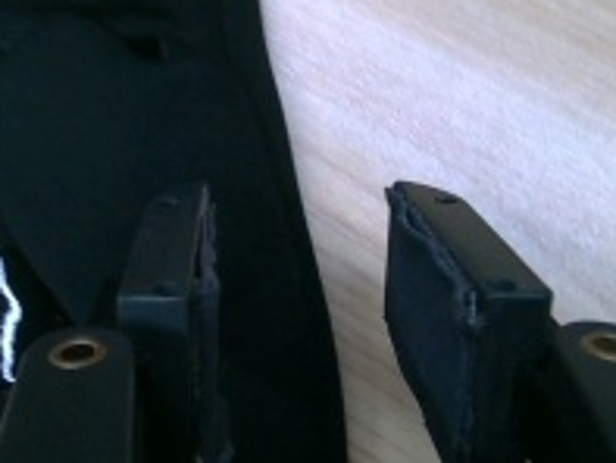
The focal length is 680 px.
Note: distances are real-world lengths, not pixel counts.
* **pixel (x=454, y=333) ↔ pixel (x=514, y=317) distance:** 0.7 centimeters
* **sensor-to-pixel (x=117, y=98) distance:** 12.3 centimeters
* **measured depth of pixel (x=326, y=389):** 12.0 centimeters
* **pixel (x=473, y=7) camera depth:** 14.2 centimeters
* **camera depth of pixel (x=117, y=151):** 12.0 centimeters
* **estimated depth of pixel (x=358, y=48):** 14.1 centimeters
